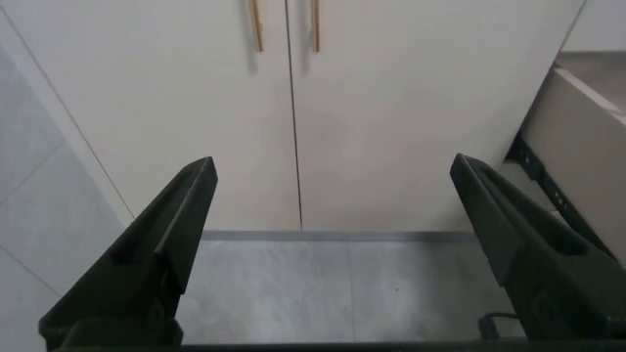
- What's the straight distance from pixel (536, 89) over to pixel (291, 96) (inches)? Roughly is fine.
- 16 inches
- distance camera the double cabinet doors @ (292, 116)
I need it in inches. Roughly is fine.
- 22 inches
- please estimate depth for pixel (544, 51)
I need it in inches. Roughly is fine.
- 19 inches
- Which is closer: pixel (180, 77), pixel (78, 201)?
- pixel (180, 77)
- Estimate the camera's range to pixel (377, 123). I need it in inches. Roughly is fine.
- 23 inches
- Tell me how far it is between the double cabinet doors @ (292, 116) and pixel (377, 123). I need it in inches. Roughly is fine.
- 6 inches
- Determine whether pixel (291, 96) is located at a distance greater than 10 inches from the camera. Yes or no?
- yes
